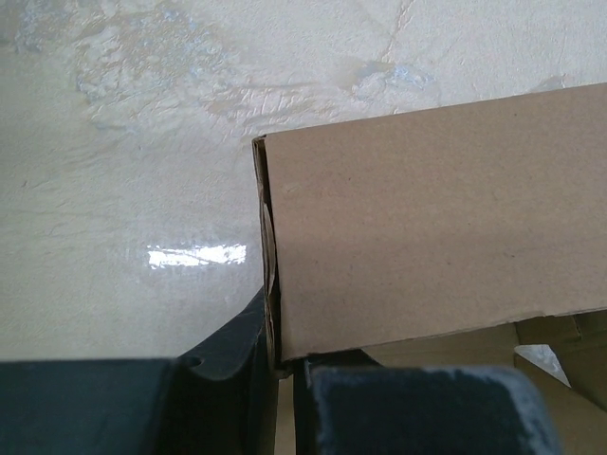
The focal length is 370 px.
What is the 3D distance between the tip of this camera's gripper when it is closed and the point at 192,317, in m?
0.068

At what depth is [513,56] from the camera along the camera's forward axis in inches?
8.27

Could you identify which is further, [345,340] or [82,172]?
[82,172]

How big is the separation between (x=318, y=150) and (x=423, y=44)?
15.9 cm

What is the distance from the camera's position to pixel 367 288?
80 millimetres

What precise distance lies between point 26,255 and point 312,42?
19.5 cm

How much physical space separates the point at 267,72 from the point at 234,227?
0.091 m

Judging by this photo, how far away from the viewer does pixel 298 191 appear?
9.0 centimetres

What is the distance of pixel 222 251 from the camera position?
0.632ft

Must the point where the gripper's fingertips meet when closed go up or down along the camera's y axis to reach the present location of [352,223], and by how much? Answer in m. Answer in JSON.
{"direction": "up", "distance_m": 0.026}

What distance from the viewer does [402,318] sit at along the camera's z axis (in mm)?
77

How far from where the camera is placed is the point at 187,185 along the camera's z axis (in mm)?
198

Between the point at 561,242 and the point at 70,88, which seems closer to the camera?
the point at 561,242

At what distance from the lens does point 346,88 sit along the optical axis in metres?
0.207

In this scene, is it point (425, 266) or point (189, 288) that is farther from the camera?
point (189, 288)

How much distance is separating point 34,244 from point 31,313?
0.118 ft

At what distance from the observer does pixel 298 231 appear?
8.6 centimetres

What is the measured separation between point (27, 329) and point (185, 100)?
145 millimetres

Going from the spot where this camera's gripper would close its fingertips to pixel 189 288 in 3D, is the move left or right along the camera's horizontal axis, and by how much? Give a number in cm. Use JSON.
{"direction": "left", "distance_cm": 5.4}

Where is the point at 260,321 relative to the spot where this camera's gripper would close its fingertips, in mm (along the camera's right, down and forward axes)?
(-6, 1, -44)

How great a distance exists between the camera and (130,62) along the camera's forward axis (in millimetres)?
210

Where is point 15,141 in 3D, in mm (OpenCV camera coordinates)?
(-163, -49, 202)

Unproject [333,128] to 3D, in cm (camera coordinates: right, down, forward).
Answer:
(0.6, -2.7, 9.7)

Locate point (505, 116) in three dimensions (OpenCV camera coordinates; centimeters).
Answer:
(5.1, -3.0, 9.6)

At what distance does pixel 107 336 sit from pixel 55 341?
0.087ft
